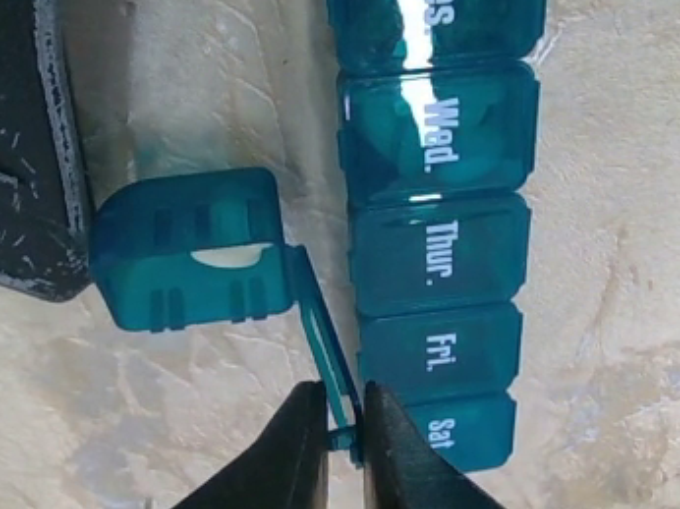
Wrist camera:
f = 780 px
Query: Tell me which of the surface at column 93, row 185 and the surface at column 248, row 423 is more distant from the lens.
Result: The surface at column 248, row 423 is the more distant one.
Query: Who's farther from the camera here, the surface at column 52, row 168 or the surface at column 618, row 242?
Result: Looks like the surface at column 618, row 242.
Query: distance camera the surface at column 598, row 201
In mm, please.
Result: About 196 millimetres from the camera.
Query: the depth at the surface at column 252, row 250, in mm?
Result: It's 149 millimetres away.
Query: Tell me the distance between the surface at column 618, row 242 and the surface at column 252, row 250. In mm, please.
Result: It comes to 105 millimetres.
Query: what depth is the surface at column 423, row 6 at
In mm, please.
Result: Somewhere near 142 millimetres.
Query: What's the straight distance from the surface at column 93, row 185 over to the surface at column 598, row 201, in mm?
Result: Around 123 millimetres.
